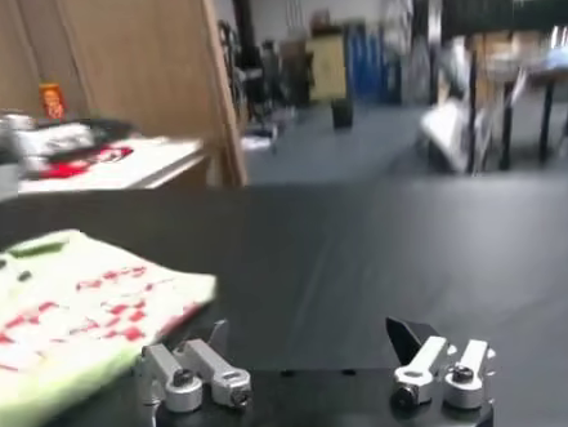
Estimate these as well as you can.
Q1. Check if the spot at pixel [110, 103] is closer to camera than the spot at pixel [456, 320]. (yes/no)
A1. no

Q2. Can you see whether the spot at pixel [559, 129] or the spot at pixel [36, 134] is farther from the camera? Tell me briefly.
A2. The spot at pixel [559, 129], I'd say.

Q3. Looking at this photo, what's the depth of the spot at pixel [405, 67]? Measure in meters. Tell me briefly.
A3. Approximately 6.07 m.

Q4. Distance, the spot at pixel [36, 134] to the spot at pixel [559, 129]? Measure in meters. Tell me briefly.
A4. 4.29 m or so.

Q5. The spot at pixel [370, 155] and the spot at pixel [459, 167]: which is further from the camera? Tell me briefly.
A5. Probably the spot at pixel [370, 155].

